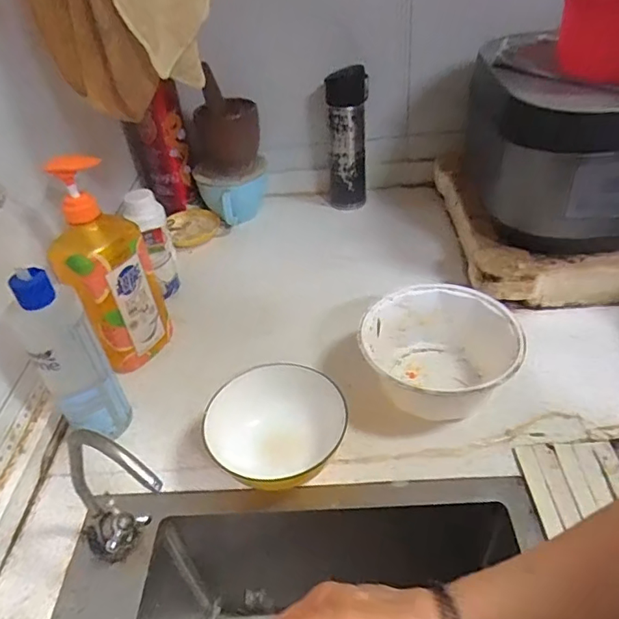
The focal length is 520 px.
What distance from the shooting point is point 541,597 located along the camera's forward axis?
0.293m

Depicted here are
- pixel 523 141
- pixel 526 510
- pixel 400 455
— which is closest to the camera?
pixel 526 510

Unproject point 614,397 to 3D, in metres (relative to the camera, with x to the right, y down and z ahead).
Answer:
(0.330, 0.095, 0.559)

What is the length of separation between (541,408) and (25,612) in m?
0.527

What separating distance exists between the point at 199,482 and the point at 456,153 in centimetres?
76.4

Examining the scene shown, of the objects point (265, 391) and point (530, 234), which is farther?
point (530, 234)

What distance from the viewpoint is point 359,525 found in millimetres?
494

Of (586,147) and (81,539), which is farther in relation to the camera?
(586,147)

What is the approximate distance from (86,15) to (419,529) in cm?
56.7

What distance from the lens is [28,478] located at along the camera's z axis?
1.725 ft

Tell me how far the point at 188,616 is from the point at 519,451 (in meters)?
0.417

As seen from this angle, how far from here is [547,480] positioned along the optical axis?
496 millimetres

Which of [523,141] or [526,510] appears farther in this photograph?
[523,141]

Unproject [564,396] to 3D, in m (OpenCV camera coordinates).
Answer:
(0.277, 0.095, 0.563)

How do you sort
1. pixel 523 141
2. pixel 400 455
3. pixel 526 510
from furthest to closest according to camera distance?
pixel 523 141
pixel 400 455
pixel 526 510

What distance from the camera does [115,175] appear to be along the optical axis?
0.816 metres

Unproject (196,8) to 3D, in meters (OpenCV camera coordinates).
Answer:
(-0.109, -0.289, 0.495)

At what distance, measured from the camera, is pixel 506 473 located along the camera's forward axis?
50.4 centimetres

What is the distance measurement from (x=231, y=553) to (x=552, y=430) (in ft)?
1.159

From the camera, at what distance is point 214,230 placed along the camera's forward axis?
35.64 inches

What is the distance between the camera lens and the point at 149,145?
84.8 centimetres

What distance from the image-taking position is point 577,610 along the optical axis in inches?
11.31

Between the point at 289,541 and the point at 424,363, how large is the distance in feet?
0.833
